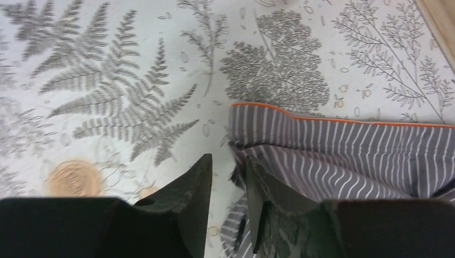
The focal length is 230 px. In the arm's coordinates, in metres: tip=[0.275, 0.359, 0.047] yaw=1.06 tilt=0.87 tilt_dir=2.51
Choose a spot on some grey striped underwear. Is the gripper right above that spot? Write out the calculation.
Grey striped underwear: at (337, 158)
Where the gripper would land: (221, 151)
Error right in the image: about 0.097 m
Error up in the image: about -0.007 m
Image right, in the arm's axes = (cos(yaw), sin(yaw)) = (cos(1.06), sin(1.06)) = (0.489, 0.872)
Image up, in the arm's axes = (-sin(yaw), cos(yaw)) = (-0.872, 0.489)
Move = error right * image right + error up * image up = 0.097 * (0.489, 0.872) + (-0.007) * (-0.872, 0.489) = (0.054, 0.081) m
Target = tip + move = (0.275, 0.359) + (0.054, 0.081) = (0.329, 0.440) m
Length of the move = sqrt(0.054^2 + 0.081^2) = 0.097 m
Lined up (within 0.02 m)? 0.097 >= 0.02, so no
